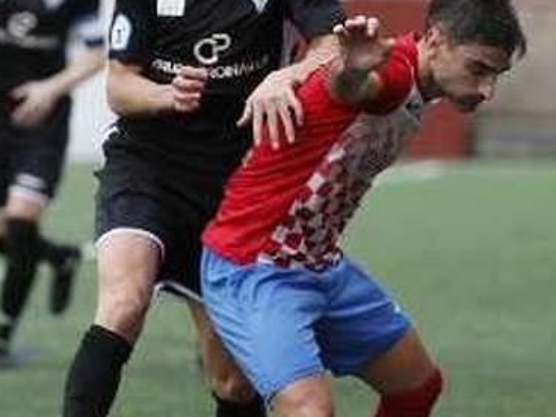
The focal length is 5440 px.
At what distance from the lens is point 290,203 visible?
13.3 metres

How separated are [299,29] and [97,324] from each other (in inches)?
43.8

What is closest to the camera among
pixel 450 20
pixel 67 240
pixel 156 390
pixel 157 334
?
pixel 450 20

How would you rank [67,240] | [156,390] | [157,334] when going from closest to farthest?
1. [156,390]
2. [157,334]
3. [67,240]

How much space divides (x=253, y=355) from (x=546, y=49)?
45.6 meters

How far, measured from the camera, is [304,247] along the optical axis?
528 inches

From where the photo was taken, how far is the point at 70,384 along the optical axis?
13.8 meters

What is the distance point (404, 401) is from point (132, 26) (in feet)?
4.16

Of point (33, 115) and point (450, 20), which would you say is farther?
point (33, 115)

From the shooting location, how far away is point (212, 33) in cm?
1450

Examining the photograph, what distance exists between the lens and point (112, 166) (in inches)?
581

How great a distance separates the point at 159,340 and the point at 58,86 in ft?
10.0

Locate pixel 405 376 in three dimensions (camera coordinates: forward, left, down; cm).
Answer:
(1406, -33, 44)

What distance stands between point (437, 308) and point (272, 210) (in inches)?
591

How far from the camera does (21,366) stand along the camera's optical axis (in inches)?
943

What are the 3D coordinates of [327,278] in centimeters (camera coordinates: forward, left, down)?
(1357, -12, 18)

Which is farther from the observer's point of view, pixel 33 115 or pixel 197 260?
pixel 33 115

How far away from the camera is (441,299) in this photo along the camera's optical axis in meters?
29.3

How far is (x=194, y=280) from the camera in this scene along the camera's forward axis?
48.0ft

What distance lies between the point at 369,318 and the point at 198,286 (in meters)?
0.90

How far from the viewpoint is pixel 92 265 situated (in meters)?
34.1

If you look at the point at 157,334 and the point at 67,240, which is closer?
the point at 157,334

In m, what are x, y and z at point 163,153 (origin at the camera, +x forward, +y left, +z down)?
(14.70, 0.31, -0.15)
